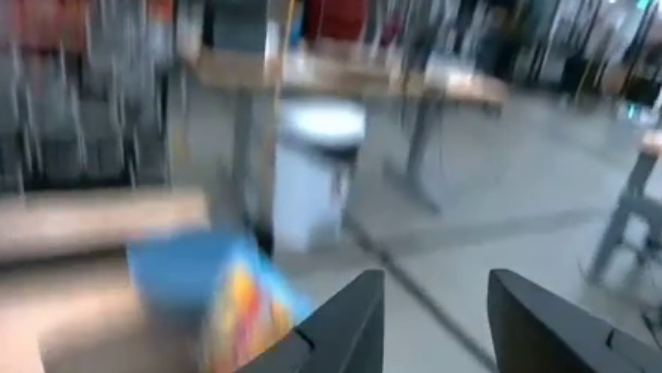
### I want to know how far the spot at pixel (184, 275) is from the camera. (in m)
0.59

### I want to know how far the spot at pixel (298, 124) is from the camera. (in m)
2.16

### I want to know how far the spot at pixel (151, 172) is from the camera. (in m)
2.27

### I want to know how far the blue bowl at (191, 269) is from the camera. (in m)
0.60

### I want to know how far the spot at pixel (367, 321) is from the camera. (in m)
0.08

